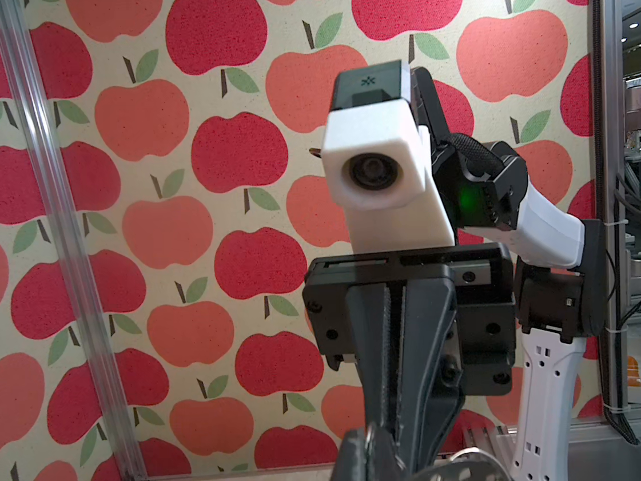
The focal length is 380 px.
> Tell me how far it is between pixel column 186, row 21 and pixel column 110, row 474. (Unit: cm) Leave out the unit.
86.5
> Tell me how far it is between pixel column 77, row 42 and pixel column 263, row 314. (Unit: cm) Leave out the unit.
58.5
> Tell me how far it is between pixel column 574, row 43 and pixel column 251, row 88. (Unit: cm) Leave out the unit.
57.2
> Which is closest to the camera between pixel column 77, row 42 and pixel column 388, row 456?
pixel column 388, row 456
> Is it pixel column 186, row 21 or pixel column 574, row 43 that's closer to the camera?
pixel column 574, row 43
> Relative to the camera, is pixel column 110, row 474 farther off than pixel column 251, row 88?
yes
